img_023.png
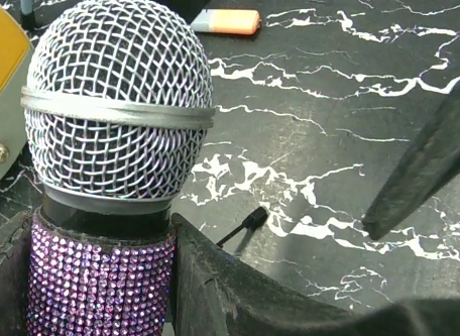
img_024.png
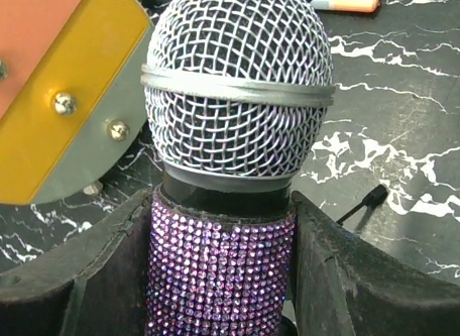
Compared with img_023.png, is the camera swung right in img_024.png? no
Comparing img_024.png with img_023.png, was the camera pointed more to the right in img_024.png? no
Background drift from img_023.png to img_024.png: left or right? right
